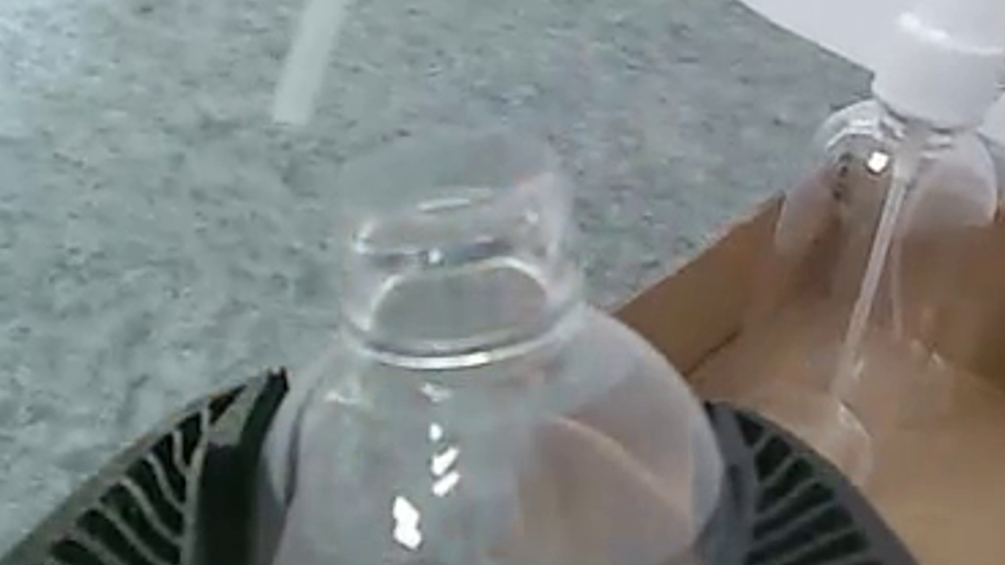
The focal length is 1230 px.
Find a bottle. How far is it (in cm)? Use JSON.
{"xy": [490, 489], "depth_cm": 10.6}
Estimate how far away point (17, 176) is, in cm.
37.5
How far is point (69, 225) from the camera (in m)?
0.359
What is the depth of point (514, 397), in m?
0.108
